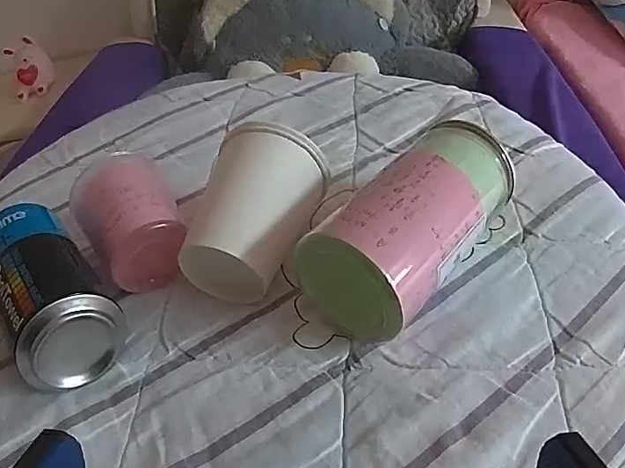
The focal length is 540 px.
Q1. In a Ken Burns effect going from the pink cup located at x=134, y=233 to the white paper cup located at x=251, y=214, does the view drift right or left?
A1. right

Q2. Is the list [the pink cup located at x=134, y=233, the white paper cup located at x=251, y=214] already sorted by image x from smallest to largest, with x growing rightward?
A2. yes

